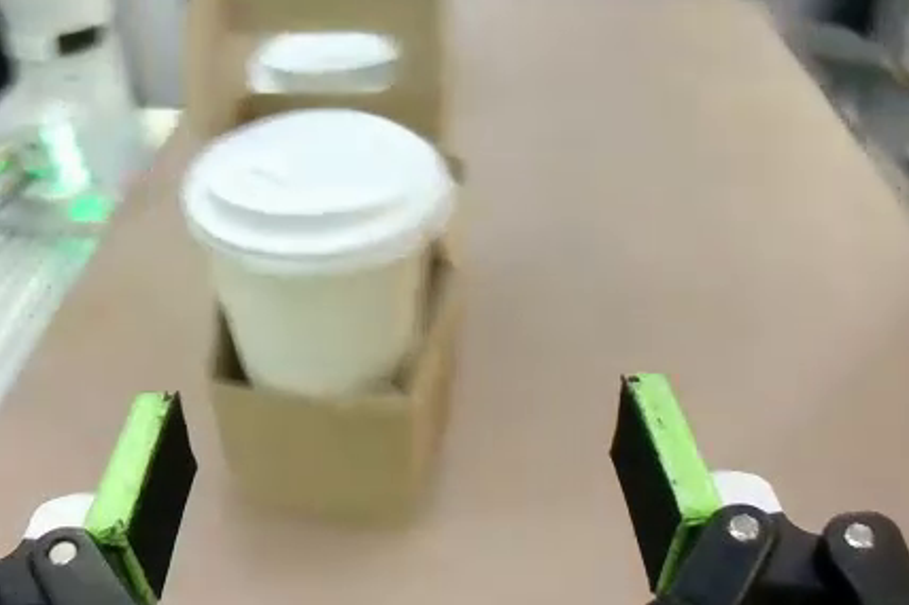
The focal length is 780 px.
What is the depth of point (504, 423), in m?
0.38
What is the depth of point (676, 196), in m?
0.52
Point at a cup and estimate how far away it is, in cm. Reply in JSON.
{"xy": [317, 209], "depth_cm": 24.2}
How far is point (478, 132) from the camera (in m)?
0.61
